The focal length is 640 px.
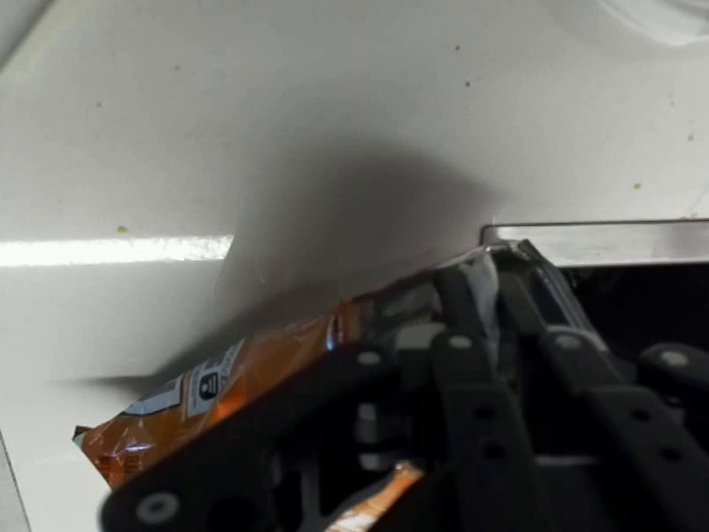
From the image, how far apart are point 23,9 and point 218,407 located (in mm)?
127

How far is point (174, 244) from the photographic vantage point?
22.1 cm

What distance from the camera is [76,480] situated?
0.270 metres

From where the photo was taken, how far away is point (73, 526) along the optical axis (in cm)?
28.2

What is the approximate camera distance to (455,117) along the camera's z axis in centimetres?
21.0

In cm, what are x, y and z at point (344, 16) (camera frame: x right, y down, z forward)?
(-0.3, -7.5, 19.1)

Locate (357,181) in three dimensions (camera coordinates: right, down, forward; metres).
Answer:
(0.001, -0.029, 0.217)

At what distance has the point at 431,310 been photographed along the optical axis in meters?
0.164

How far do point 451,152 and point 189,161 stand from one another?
87 mm

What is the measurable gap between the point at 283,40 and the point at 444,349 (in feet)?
0.377

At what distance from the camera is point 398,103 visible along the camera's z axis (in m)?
0.206

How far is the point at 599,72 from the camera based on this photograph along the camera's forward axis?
0.681 ft

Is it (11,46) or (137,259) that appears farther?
(137,259)

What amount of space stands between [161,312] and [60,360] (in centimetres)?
4.4

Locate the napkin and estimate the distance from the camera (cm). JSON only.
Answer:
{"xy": [485, 273], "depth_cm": 16.4}

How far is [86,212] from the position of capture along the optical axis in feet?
0.697

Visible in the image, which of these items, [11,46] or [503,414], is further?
[11,46]

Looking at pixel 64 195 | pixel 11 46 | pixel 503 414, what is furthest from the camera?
pixel 64 195
